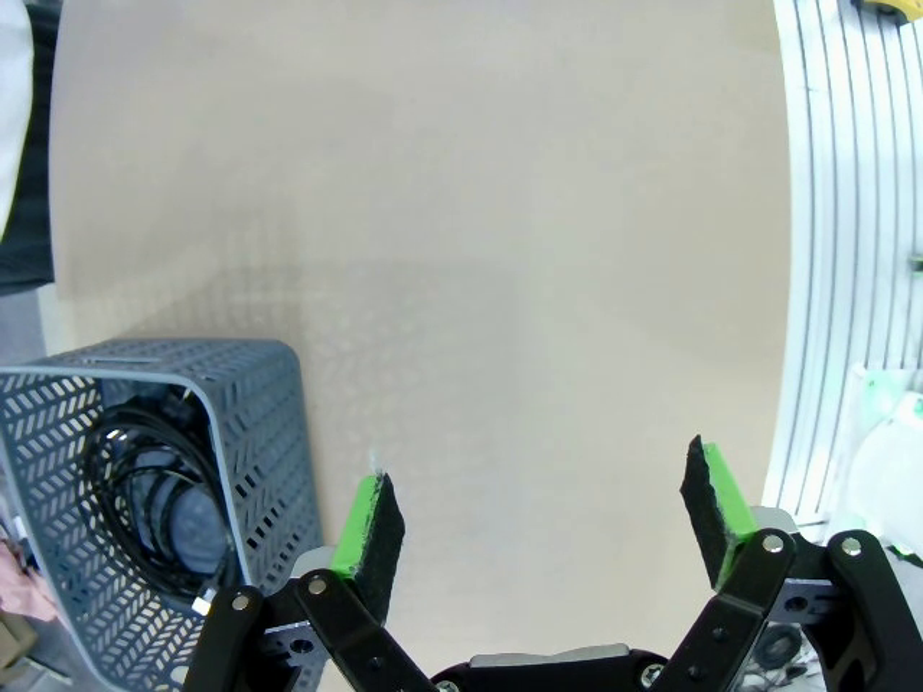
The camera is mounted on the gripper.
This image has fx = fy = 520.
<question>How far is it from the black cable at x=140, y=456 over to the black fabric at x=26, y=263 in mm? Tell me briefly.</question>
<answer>It's about 227mm.</answer>
